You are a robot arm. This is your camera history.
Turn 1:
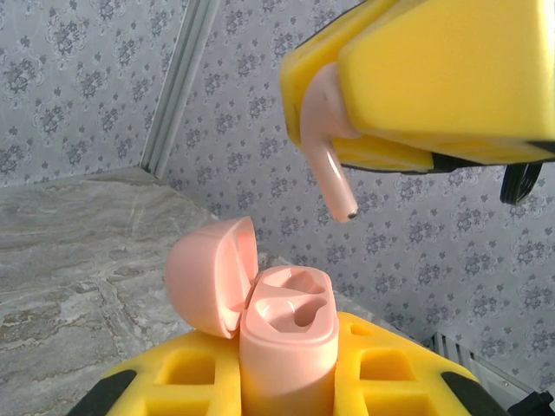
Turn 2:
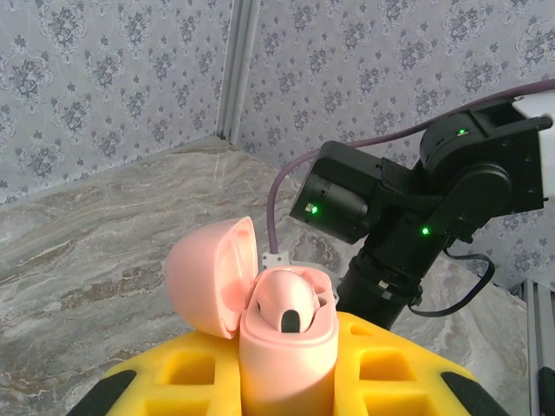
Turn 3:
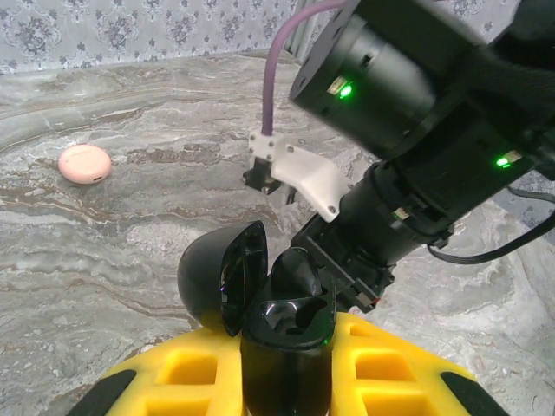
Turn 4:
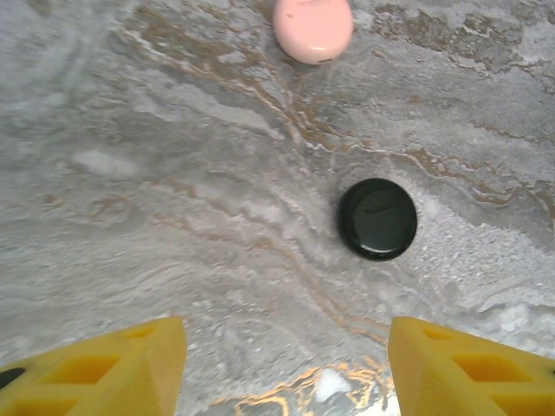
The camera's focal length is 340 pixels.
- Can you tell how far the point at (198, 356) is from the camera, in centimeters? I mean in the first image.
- 6.3 centimeters
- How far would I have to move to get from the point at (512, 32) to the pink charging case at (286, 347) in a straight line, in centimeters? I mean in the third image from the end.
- 62.7 centimeters
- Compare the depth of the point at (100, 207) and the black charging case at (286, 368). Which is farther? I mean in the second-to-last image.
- The point at (100, 207)
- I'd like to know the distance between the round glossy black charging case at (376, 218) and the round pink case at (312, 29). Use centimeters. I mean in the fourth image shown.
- 11.7 centimeters
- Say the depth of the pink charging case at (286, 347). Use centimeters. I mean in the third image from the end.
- 5.5 centimeters
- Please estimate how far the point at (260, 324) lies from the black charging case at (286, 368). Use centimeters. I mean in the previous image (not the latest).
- 0.9 centimeters
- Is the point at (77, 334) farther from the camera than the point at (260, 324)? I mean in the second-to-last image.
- Yes
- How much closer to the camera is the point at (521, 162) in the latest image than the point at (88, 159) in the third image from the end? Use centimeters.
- 33.2 centimeters
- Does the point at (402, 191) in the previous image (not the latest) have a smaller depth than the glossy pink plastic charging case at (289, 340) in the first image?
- No
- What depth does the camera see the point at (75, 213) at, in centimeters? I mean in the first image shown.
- 51.4 centimeters
